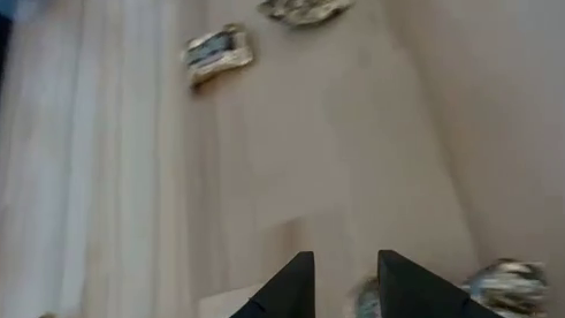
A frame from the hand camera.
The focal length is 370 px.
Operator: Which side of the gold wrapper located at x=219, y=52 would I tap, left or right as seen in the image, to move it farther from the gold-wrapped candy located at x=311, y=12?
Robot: Right.
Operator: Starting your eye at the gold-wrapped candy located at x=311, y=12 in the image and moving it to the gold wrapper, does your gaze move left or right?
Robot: Left.
